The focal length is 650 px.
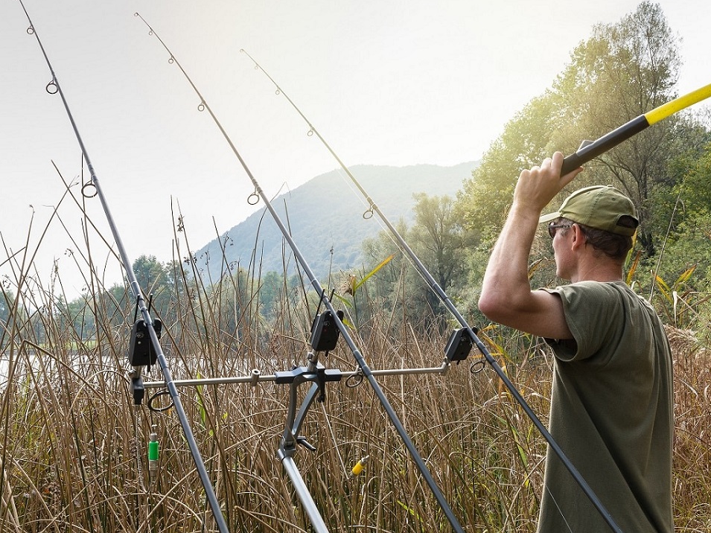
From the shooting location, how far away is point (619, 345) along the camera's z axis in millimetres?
1511

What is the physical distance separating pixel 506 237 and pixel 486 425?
265cm

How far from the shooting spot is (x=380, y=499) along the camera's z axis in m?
2.01

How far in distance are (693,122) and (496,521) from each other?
83.6 feet

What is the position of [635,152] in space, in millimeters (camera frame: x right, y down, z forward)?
(9266, -3733, 21776)

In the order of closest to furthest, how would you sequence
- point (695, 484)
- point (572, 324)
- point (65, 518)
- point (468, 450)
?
1. point (572, 324)
2. point (65, 518)
3. point (695, 484)
4. point (468, 450)

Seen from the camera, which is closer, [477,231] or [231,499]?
[231,499]

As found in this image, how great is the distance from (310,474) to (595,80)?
24386 millimetres

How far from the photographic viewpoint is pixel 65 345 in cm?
245

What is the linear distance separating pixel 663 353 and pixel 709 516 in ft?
3.47

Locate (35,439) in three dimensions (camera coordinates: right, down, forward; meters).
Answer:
(-1.12, 0.61, 2.28)

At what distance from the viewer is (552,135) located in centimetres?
2434

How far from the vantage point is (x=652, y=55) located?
2378 cm

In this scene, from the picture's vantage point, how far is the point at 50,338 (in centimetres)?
234

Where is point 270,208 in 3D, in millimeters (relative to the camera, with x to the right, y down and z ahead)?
(-226, -153, 1763)

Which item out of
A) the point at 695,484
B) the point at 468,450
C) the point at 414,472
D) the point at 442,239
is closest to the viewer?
the point at 414,472

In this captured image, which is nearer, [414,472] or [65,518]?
[65,518]

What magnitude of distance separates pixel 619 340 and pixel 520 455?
5.37ft

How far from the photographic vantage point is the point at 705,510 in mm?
2525

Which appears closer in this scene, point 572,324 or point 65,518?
point 572,324

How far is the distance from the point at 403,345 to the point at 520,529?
1.76 meters

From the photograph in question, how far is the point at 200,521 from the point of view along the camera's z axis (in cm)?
164

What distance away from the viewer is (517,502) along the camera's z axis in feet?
9.16
